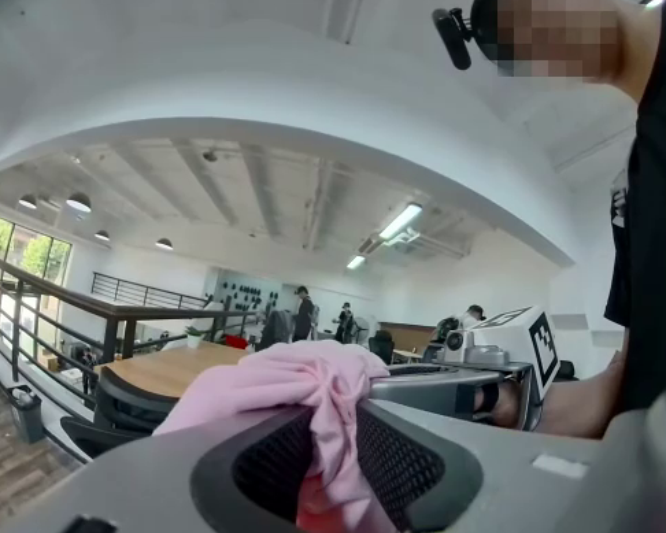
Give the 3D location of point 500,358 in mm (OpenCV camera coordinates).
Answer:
(135, 69, 128)

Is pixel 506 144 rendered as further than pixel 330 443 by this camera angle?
Yes

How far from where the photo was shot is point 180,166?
393.9 centimetres

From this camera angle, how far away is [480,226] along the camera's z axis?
3.123 meters

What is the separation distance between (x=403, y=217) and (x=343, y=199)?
4.829 feet

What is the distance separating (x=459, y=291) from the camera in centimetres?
337.9

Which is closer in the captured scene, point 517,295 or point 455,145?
point 455,145

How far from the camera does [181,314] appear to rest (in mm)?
1451

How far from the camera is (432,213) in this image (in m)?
2.926

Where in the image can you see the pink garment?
(310, 398)

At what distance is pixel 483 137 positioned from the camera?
1.417 meters

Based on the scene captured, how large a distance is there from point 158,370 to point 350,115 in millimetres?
1805

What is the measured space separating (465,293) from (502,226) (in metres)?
2.159

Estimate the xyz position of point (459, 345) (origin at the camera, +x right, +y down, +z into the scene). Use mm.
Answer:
(124, 74, 173)

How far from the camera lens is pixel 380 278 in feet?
18.196

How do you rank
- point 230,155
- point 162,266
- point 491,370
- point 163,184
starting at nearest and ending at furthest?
point 491,370
point 230,155
point 163,184
point 162,266

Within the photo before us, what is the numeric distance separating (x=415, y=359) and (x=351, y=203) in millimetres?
3451

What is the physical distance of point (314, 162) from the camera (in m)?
2.943
